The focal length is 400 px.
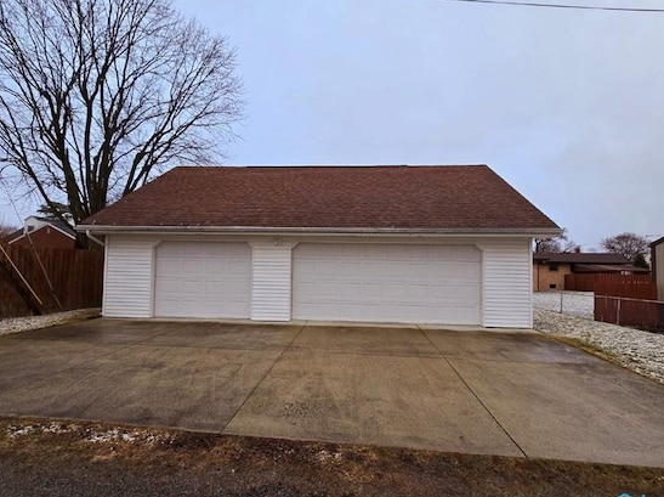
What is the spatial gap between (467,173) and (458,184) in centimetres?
113

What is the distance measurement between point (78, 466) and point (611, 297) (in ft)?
44.7

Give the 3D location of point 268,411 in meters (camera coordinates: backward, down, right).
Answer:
(-4.10, 1.68, -0.65)

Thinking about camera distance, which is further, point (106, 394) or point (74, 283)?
point (74, 283)

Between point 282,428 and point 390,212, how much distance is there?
298 inches

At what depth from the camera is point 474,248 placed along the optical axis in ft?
32.4

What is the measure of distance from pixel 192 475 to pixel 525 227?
28.3 ft

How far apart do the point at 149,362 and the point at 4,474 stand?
3.04 m

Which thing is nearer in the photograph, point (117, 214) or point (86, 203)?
point (117, 214)

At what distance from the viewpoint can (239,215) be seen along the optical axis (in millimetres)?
10520

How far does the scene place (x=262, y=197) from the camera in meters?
11.7

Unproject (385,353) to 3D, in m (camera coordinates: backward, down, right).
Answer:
(-6.83, 1.81, 0.93)

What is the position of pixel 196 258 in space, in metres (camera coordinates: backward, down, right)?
(-10.59, 0.26, -3.56)

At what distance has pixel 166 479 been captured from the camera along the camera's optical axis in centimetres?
283

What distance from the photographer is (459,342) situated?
7896mm

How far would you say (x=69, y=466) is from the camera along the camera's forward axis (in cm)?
303

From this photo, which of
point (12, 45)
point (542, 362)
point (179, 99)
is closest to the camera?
point (542, 362)

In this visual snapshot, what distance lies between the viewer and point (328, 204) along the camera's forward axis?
1105 cm

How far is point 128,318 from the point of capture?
10.3 metres

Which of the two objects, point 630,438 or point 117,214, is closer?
point 630,438

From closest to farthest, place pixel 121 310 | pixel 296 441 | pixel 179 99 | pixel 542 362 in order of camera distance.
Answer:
pixel 296 441, pixel 542 362, pixel 121 310, pixel 179 99

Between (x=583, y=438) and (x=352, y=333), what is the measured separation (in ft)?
17.7

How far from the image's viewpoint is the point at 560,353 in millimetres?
7065
